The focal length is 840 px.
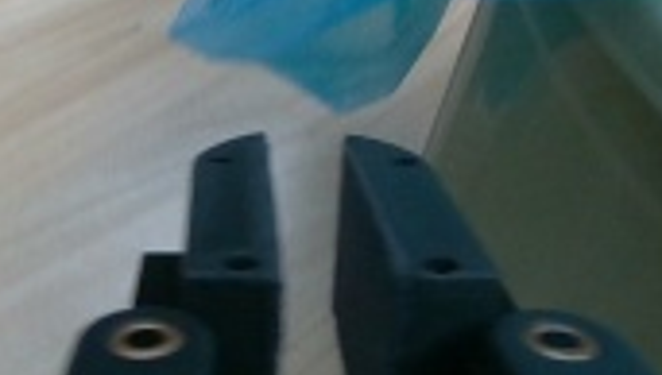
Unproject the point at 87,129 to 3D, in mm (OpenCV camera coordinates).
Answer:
(-97, -23, 326)

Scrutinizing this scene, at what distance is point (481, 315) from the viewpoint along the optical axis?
7.8cm

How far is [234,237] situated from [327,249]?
0.235 metres

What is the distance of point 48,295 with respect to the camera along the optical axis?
27.9cm

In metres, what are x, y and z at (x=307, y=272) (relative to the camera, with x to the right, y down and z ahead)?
(-0.010, 0.031, 0.311)

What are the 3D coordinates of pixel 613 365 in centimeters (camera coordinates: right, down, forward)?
(2.2, 1.4, 7.0)

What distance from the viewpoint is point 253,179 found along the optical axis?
10.0 cm

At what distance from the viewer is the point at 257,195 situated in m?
0.095

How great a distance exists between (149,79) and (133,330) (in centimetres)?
28.9

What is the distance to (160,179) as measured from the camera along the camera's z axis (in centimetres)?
32.0

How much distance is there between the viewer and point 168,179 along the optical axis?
32.1 cm

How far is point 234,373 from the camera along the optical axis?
80 millimetres

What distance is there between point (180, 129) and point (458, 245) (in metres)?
0.266

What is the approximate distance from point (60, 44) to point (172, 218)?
3.94 inches

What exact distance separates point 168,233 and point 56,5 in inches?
5.09

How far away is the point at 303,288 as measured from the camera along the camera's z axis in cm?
30.7

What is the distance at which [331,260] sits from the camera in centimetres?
31.7
